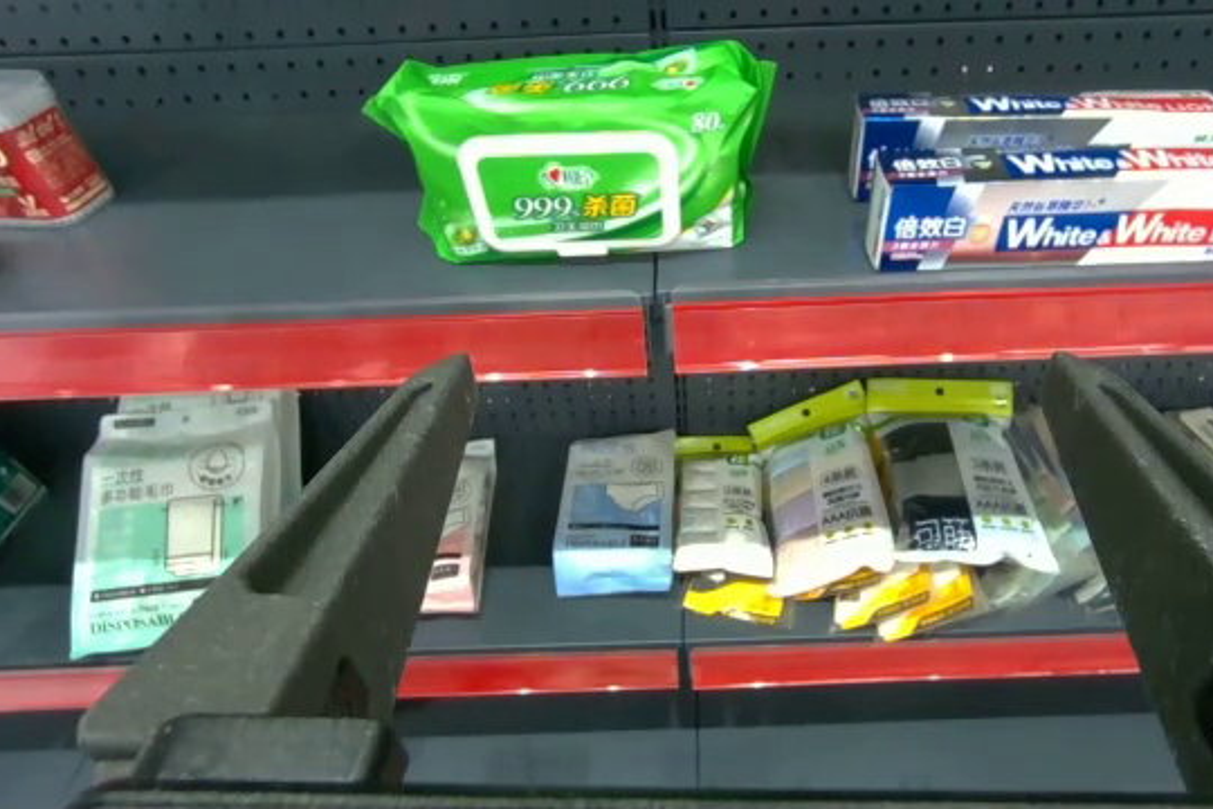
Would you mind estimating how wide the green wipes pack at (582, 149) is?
10.9 cm

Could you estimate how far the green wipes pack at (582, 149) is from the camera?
38.6 cm

